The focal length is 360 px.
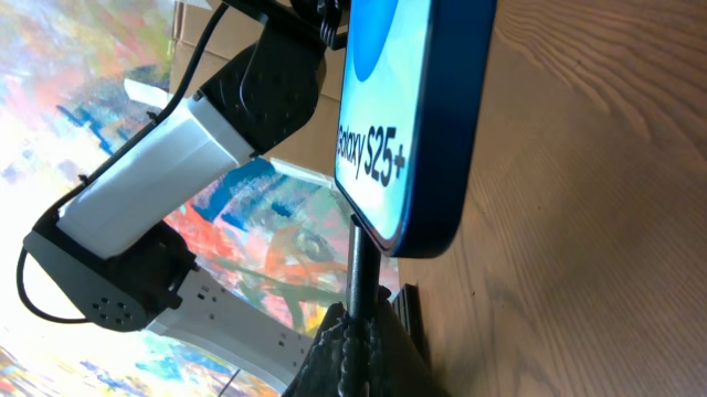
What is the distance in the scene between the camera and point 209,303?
0.370 metres

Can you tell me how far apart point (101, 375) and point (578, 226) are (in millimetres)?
2060

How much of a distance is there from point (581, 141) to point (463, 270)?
225mm

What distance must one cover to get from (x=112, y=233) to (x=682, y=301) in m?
0.412

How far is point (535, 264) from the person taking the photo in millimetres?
368

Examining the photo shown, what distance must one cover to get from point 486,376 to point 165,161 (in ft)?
1.231

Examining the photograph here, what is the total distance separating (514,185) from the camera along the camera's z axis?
1.471ft

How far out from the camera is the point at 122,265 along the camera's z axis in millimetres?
313

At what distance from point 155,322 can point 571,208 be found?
413 millimetres

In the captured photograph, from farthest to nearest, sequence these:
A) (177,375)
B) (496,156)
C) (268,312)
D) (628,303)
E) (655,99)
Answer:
(177,375) → (268,312) → (496,156) → (655,99) → (628,303)

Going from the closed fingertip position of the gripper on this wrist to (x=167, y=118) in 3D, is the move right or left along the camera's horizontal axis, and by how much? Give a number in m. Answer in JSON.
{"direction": "left", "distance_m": 0.125}

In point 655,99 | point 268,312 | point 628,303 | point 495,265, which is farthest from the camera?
point 268,312

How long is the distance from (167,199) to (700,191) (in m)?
0.379

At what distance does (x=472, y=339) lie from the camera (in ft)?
1.405

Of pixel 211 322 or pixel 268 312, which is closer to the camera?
pixel 211 322

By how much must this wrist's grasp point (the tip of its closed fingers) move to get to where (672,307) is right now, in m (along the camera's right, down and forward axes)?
(0.212, 0.038, 0.139)

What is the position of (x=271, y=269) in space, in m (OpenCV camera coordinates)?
(-0.260, 0.241, 1.180)

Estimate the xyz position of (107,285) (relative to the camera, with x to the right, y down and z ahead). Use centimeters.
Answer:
(-20.4, 7.5, 29.9)

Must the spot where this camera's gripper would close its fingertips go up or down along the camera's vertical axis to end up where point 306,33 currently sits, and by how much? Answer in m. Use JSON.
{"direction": "up", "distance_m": 0.136}

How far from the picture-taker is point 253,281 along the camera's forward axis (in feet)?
4.004

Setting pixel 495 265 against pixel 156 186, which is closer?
pixel 156 186

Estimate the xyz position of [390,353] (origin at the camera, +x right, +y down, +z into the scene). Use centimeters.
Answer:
(0.8, 3.0, 6.8)

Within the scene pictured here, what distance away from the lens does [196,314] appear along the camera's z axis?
35.9cm

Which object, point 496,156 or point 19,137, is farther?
point 19,137

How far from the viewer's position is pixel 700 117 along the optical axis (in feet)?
0.839

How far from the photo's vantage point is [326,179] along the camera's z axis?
3.096 feet

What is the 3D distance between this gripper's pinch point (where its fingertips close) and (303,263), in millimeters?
1076
